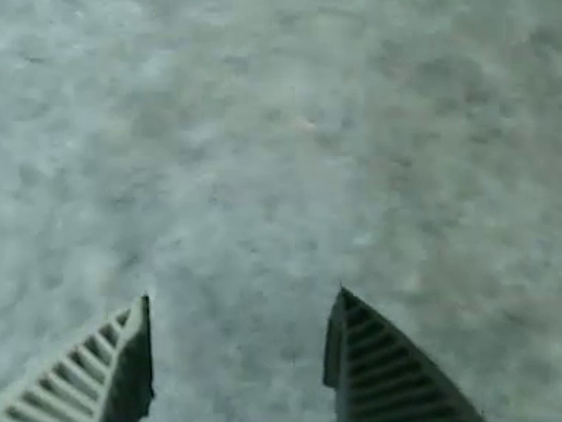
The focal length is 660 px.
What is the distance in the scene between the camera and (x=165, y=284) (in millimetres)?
157

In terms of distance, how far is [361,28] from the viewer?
0.564 feet

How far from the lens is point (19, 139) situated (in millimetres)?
159

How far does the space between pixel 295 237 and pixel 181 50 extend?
0.056m

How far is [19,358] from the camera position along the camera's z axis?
0.151m

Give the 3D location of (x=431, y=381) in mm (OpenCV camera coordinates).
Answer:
(22, 25, 101)

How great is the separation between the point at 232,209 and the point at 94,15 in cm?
6.2

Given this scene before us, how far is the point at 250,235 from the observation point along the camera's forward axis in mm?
161

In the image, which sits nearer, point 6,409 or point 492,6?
point 6,409

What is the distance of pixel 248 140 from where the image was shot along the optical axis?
6.48 inches

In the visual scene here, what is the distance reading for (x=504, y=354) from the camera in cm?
16.2

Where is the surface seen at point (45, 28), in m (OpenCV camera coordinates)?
(-0.060, -0.047, 0.165)

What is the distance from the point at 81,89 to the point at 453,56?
3.74 inches

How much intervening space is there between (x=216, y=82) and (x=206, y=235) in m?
0.039

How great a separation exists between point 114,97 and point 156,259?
43 millimetres

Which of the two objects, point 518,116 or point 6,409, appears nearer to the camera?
point 6,409

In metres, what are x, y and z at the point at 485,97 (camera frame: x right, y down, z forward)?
(0.051, -0.029, 0.172)

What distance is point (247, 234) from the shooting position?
0.161 m

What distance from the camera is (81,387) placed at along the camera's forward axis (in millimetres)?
97

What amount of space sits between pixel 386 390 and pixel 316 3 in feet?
0.354
